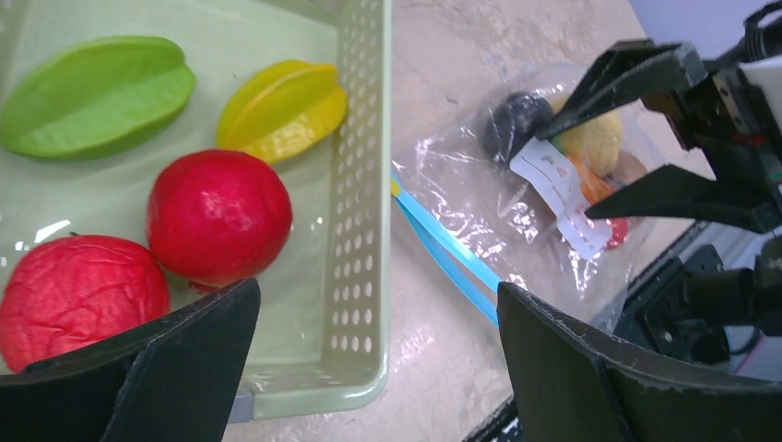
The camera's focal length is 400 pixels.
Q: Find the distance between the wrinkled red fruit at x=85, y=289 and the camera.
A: It's roughly 171 mm from the lens.
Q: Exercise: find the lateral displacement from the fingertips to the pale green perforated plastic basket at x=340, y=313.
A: My estimate is 27 mm to the left.
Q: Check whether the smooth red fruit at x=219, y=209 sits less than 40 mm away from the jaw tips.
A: no
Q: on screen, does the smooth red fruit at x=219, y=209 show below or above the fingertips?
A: The smooth red fruit at x=219, y=209 appears above the fingertips in the 2D image.
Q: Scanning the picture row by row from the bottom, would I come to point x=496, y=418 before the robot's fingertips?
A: Yes.
